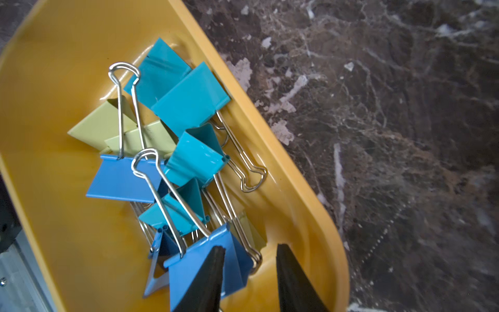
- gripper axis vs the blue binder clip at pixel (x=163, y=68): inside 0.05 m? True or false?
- false
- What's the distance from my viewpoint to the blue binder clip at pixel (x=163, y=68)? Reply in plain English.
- By my estimate, the blue binder clip at pixel (x=163, y=68) is 0.146 m from the camera.
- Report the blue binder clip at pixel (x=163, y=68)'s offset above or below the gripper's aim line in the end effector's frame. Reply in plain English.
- The up/down offset of the blue binder clip at pixel (x=163, y=68) from the tool axis, in the gripper's frame, is 0.084 m up.
